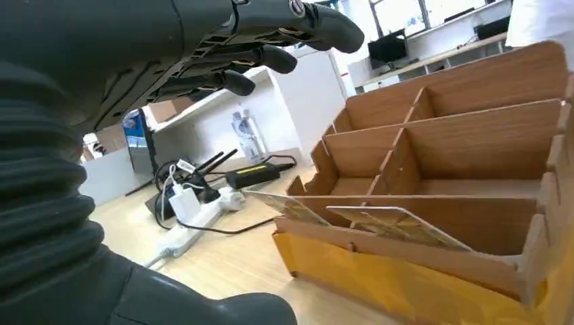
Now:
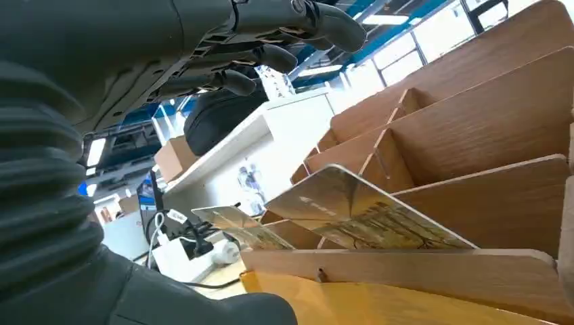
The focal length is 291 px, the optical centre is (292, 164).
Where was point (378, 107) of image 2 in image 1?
[393, 97]
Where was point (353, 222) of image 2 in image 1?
[394, 226]
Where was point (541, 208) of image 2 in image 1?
[514, 224]
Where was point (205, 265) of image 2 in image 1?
[214, 211]
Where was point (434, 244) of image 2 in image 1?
[445, 244]
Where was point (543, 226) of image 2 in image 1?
[513, 234]
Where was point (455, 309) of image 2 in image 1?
[451, 281]
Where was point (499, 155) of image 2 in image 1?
[491, 164]
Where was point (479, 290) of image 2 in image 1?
[469, 274]
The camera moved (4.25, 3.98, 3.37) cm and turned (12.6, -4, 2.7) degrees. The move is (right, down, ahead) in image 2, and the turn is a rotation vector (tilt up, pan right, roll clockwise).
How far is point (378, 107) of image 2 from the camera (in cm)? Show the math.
Match in image 1: (393, 97)
Lens distortion: small
Corrected for the turn = (393, 97) rotated by (-12.6, 4, -2.7) degrees = (411, 156)
Shift in y = 156 - 107 = 49 px
Pixels from centre = 156 - 164 = -8 px
Depth = (focal length · move down - pixels from centre · move ahead) / shift = (291 · 3.98 - (-8) · 3.37) / 49 = (1158.18 - (-26.96)) / 49 = 1185.14 / 49 = 24.2 cm
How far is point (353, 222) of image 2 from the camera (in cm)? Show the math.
Match in image 1: (394, 226)
Lens distortion: small
Corrected for the turn = (394, 226) rotated by (-12.6, 4, -2.7) degrees = (431, 294)
Shift in x = 431 - 353 = 78 px
Pixels from centre = 431 - 292 = 139 px
Depth = (focal length · move right - pixels from centre · move ahead) / shift = (291 · 4.25 - 139 · 3.37) / 78 = (1236.75 - 468.43) / 78 = 768.32 / 78 = 9.9 cm
